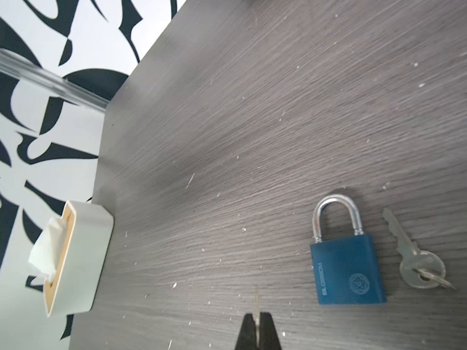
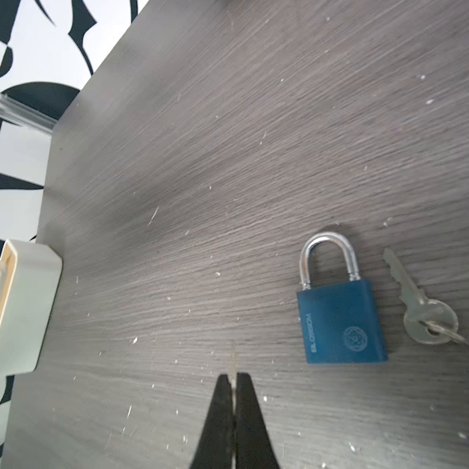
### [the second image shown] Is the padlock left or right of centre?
right

